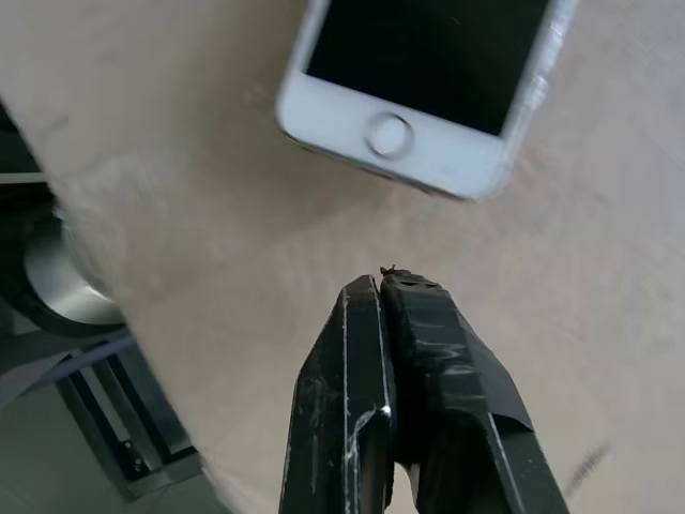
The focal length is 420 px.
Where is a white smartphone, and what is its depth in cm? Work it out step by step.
Pixel: (417, 90)
Edges: (300, 31), (533, 106)
Apparent size = √((533 − 300)² + (106 − 31)²) = 245 px
True size ≈ 5.8 cm
Distance = focal length × true size ÷ apparent size = 420 × 5.8 ÷ 245 = 9.9 cm
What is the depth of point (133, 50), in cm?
13.2
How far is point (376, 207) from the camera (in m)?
0.128
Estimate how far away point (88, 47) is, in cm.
13.3
